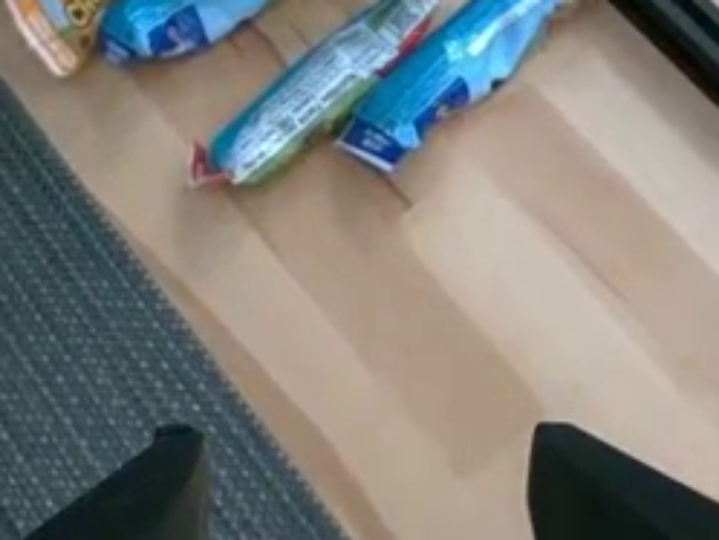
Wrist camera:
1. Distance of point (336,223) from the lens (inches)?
Somewhere near 15.0 inches.
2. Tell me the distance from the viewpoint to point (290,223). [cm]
Roughly 38.1 centimeters.
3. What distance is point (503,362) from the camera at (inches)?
I'd estimate 14.2 inches.
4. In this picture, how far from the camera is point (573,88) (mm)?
Its depth is about 403 millimeters.
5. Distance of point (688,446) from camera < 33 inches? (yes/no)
yes
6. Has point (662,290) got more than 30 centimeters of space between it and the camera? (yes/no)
yes
